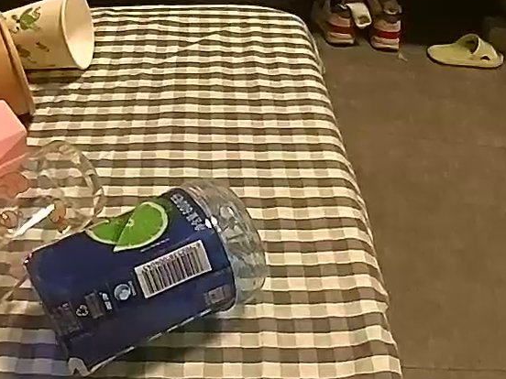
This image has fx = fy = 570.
[request] In this photo, which edge of the white printed paper cup at <54, 27> faces toward the blue cup at <144, 277>: right or left?
A. right
B. left
[reply] A. right
[request] Would nudging the white printed paper cup at <54, 27> rightward in the camera's view give it more room from the blue cup at <144, 277>?
A. no
B. yes
[reply] A. no
[request] Consider two claims. First: the white printed paper cup at <54, 27> is farther from the lens than the blue cup at <144, 277>. Second: the blue cup at <144, 277> is farther from the lens than the white printed paper cup at <54, 27>. Which one is wrong, the second claim or the first claim?
A. the second claim
B. the first claim
[reply] A. the second claim
